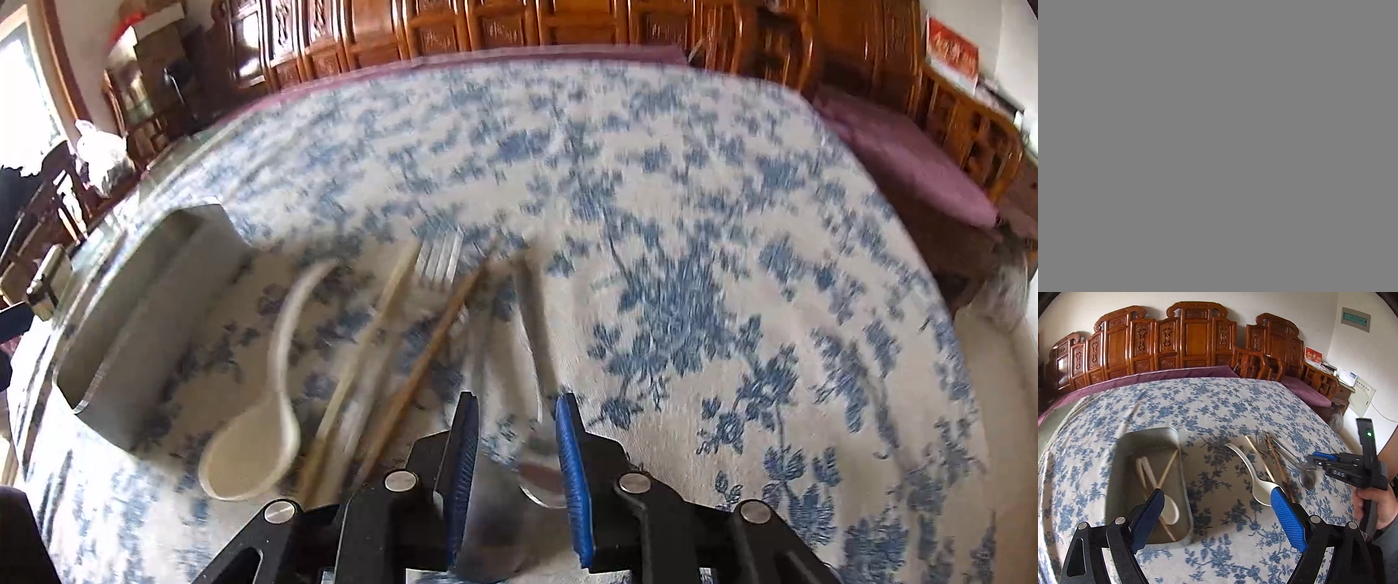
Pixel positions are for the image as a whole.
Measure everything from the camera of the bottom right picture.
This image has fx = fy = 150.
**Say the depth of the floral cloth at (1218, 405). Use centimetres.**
46.3 cm

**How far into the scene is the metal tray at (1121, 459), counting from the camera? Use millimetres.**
232 mm

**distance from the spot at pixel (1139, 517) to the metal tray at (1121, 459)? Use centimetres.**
21.2 cm

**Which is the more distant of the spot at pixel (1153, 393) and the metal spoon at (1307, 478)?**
the spot at pixel (1153, 393)

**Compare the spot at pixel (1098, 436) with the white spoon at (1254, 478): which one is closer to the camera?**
the white spoon at (1254, 478)

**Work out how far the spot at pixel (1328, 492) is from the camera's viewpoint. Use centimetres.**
25.2 cm

